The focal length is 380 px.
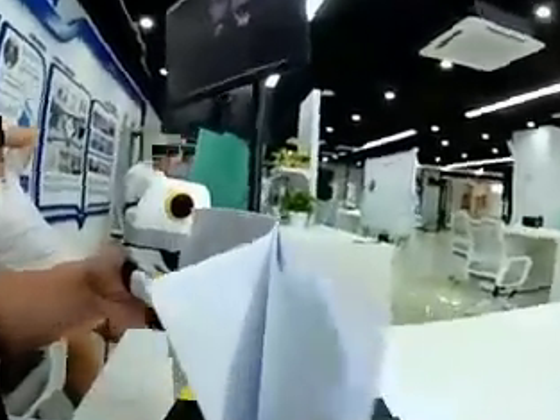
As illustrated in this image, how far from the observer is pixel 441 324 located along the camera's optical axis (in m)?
0.681

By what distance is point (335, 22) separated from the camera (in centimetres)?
340.4

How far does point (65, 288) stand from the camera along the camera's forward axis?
336mm

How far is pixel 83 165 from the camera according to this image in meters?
3.197

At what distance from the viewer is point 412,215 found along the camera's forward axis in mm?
2472

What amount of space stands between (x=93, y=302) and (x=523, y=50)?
3680mm

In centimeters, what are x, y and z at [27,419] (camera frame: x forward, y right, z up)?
(37.5, -34.8, -29.6)

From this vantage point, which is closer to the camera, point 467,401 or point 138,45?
point 467,401

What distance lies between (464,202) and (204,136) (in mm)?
5234

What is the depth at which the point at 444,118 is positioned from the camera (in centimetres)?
512.2

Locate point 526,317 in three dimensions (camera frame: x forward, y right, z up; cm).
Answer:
(68.2, 54.6, -24.5)

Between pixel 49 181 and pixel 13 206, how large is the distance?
1436 millimetres

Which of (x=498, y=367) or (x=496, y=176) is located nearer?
(x=498, y=367)

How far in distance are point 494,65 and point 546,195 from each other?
2884 millimetres

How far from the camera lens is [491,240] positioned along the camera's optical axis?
312.8 centimetres

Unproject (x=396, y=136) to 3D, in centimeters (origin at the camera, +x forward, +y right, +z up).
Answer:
(515.5, 167.0, 104.2)

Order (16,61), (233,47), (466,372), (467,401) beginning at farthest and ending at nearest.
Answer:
1. (16,61)
2. (233,47)
3. (466,372)
4. (467,401)

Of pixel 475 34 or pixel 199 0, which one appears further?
pixel 475 34

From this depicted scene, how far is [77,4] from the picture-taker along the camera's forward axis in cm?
246.2

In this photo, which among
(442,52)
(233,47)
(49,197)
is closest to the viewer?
(233,47)

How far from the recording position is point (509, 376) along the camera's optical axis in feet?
1.405

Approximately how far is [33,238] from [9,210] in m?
0.153

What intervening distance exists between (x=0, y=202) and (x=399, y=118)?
4996 millimetres
